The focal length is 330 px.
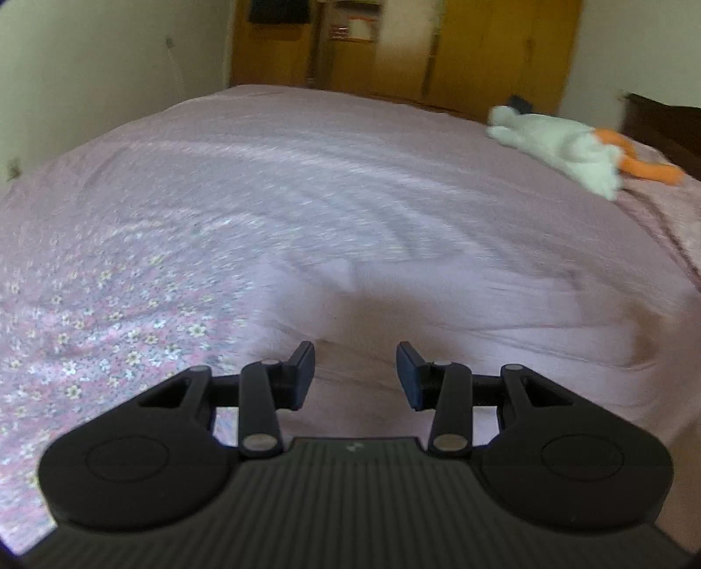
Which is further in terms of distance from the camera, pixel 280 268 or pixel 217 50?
pixel 217 50

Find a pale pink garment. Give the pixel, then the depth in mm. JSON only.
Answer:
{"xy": [438, 323], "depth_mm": 236}

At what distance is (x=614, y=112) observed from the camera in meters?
1.543

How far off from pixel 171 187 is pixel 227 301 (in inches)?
8.36

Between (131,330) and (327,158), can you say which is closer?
(131,330)

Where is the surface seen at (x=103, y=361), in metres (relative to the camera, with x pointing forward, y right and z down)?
(0.156, -0.159, 0.056)

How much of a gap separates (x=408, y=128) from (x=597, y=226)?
534 millimetres

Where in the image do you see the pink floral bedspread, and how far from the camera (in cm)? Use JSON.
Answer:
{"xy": [110, 307], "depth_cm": 19.0}

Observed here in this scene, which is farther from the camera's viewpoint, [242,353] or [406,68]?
[406,68]

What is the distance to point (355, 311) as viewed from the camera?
23.2cm

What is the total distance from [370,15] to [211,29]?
1443mm

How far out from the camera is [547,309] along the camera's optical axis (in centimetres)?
27.0

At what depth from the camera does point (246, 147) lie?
1.539 feet

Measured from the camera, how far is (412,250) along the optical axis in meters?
0.309

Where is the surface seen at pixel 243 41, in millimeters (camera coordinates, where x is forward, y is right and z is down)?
(2538, -1116, -2320)

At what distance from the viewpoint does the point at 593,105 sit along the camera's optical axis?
1782 millimetres

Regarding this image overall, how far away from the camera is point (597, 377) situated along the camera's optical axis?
20.8 cm

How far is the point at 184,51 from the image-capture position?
188.0 centimetres

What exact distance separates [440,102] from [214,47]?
212.6 cm
